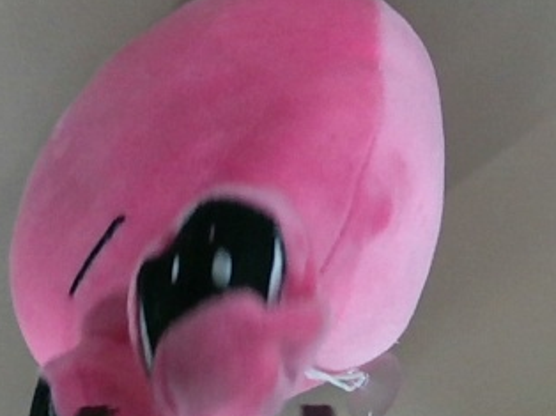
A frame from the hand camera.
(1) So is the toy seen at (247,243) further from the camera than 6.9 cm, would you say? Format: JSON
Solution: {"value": true}
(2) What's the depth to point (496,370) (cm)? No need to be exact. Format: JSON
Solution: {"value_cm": 41}
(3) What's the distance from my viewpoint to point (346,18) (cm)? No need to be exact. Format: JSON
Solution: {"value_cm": 22}
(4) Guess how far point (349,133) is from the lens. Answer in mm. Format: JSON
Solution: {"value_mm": 197}
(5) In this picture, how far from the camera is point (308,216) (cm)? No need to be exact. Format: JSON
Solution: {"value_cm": 18}
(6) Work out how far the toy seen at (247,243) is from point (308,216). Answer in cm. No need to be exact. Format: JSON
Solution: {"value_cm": 3}
